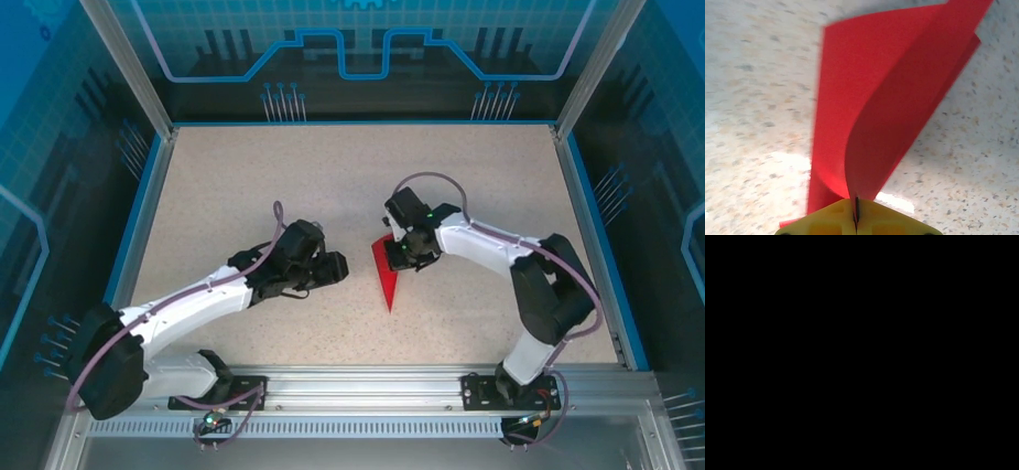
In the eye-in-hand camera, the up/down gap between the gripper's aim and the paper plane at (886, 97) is 3.6cm up.
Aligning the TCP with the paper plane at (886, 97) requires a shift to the right.
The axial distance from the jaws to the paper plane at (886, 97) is 4.9cm.
